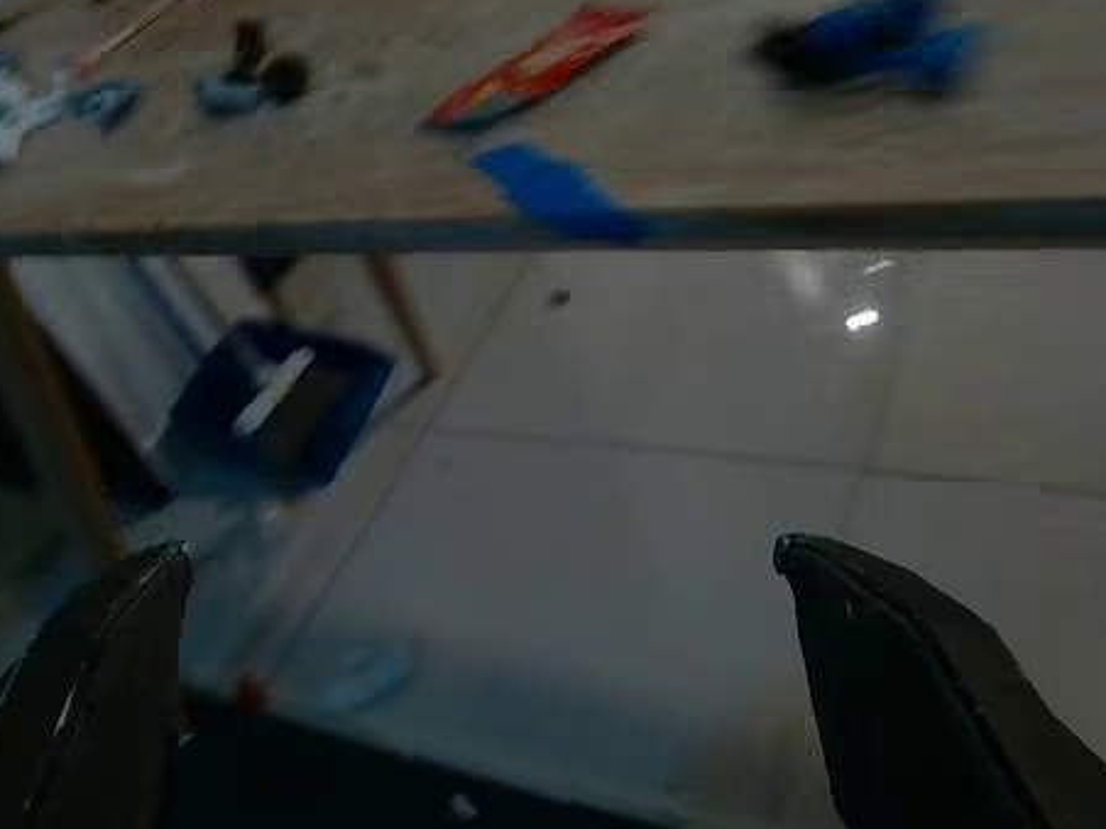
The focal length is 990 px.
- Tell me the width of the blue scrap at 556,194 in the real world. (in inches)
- roughly 0.8 in
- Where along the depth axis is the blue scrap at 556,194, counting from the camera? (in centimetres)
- roughly 28.2 cm
